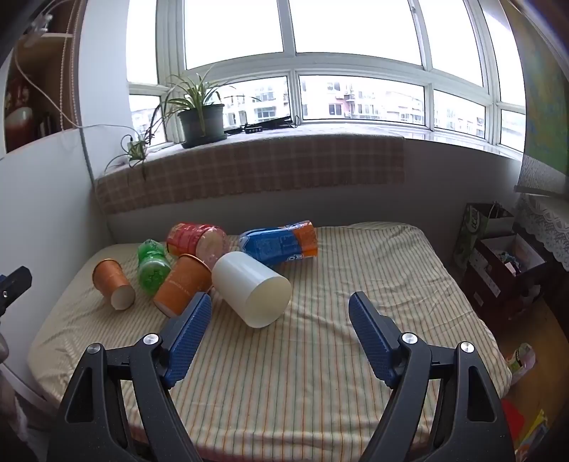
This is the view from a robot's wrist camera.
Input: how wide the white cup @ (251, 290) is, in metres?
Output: about 0.066 metres
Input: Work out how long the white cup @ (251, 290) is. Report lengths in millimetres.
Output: about 109 millimetres
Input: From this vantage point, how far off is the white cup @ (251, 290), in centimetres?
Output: about 22.7 centimetres
